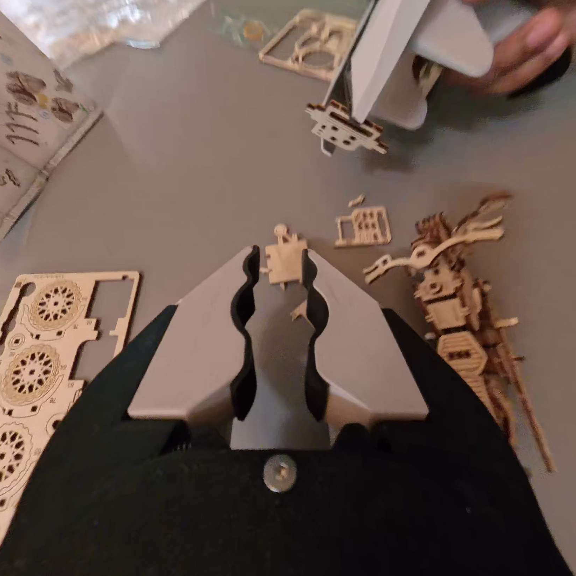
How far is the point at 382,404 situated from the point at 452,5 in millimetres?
170

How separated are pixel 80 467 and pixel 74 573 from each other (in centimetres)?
1.8

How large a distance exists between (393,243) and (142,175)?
0.205 meters

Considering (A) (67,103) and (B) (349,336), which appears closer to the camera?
(B) (349,336)

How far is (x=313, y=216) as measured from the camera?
20.3cm

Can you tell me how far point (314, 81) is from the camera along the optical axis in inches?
10.10

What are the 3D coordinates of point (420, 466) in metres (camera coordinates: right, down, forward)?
(0.026, 0.034, 0.056)

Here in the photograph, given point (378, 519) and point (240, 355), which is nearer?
point (378, 519)

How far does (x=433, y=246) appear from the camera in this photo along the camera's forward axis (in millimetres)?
133

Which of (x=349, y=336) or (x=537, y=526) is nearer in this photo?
(x=537, y=526)

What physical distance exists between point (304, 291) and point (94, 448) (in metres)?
0.137

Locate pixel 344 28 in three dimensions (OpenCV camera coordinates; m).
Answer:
(0.057, -0.263, 0.279)

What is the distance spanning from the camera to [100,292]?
19.3 cm

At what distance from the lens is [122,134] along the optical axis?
0.823 feet

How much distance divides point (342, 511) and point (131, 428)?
45 millimetres

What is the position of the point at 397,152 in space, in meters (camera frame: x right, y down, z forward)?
(0.086, -0.107, 0.219)

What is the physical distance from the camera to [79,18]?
330 mm

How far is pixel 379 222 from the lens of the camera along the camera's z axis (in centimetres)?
19.7

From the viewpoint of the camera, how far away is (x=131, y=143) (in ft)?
0.805

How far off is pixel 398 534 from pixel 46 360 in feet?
0.691

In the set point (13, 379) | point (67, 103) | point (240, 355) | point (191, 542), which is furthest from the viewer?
point (67, 103)

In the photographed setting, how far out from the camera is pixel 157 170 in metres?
0.231

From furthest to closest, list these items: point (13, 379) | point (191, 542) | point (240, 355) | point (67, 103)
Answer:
point (67, 103)
point (13, 379)
point (240, 355)
point (191, 542)
